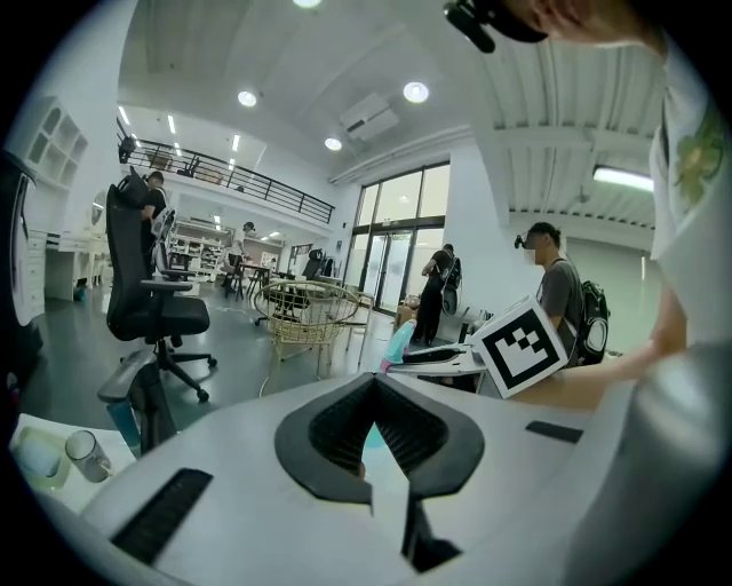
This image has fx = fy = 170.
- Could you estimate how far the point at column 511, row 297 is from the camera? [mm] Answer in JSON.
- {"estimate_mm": 2357}
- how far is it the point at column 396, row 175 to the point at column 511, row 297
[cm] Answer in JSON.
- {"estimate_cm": 436.4}
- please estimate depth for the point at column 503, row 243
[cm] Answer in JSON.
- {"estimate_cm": 246.0}
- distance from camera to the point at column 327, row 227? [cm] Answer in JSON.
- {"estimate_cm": 566.5}
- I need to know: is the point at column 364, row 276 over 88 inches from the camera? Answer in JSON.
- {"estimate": true}
